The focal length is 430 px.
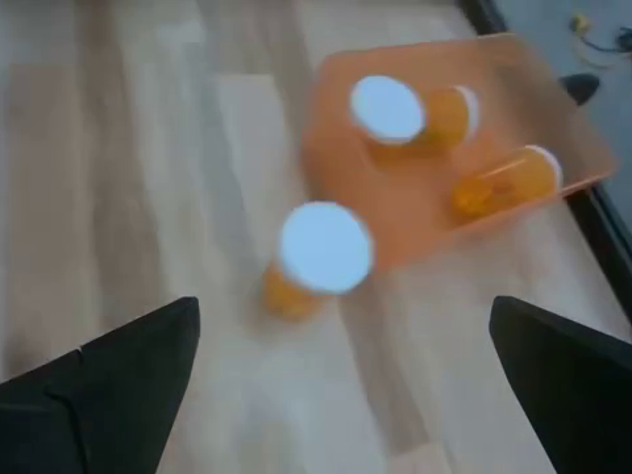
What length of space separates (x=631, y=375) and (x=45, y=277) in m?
0.241

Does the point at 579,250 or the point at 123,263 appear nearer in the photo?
the point at 123,263

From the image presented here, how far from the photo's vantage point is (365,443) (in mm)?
229

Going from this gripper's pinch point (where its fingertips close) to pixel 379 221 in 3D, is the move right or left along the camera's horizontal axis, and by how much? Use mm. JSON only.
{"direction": "right", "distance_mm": 29}

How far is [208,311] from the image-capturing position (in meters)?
0.233

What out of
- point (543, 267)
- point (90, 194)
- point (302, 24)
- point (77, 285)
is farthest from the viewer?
point (302, 24)

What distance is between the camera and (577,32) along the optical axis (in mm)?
2412

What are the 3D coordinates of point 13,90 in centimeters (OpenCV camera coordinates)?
(-18.6, -9.0, 25.4)

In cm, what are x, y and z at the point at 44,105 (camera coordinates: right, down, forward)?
(-16.8, -8.1, 25.6)

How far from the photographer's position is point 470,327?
281 millimetres

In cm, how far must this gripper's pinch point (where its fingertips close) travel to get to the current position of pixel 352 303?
15.5

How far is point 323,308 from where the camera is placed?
254mm

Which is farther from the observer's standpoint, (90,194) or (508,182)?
(508,182)

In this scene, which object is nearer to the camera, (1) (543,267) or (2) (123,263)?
(2) (123,263)

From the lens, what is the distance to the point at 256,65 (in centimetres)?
32.2

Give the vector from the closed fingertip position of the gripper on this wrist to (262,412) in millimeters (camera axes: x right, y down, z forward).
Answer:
(-36, 73, 110)

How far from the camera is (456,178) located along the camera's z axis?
1.091ft

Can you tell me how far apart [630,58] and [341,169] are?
9.861 ft

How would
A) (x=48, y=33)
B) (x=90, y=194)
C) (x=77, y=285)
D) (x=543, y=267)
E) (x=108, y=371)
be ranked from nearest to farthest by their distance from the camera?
(x=108, y=371), (x=77, y=285), (x=90, y=194), (x=48, y=33), (x=543, y=267)

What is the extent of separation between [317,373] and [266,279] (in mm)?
60

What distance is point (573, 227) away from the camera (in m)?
0.354

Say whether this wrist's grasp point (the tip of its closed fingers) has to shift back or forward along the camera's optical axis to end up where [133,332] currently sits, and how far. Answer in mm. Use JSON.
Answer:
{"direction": "back", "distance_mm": 29}

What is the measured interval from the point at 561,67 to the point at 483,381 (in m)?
2.456

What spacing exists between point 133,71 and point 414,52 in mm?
191

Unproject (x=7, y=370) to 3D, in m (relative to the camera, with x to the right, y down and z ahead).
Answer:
(-0.145, 0.063, 0.193)

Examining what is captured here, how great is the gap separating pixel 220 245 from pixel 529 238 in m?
0.238

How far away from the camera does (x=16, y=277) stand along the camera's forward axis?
211 mm
